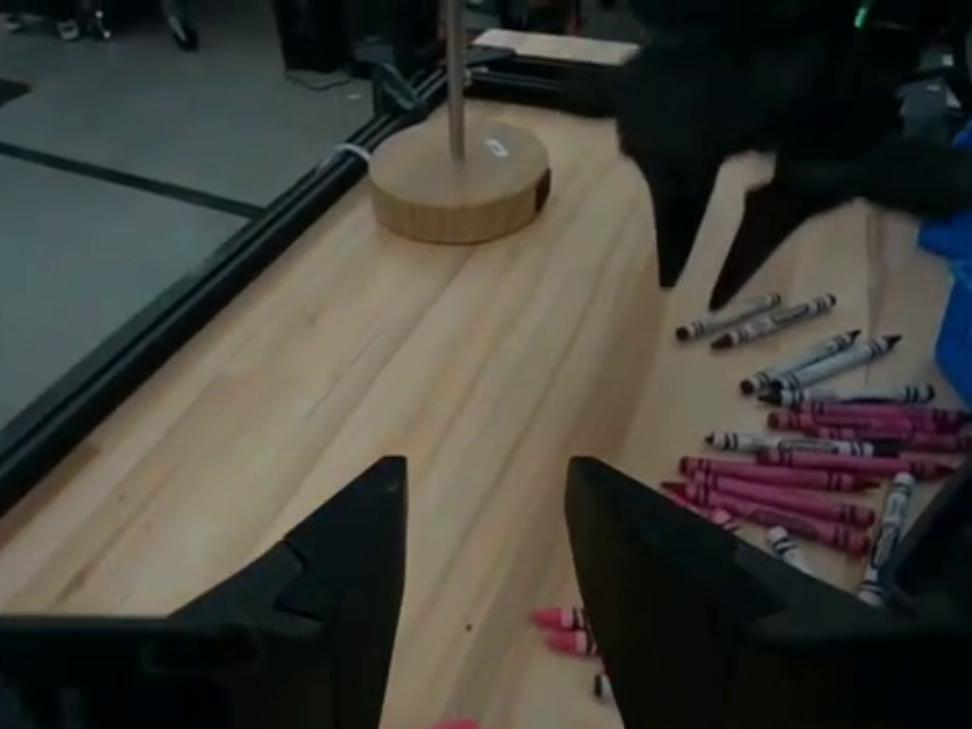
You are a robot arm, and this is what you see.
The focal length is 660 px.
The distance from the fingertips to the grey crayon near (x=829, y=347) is thirty-six centimetres.
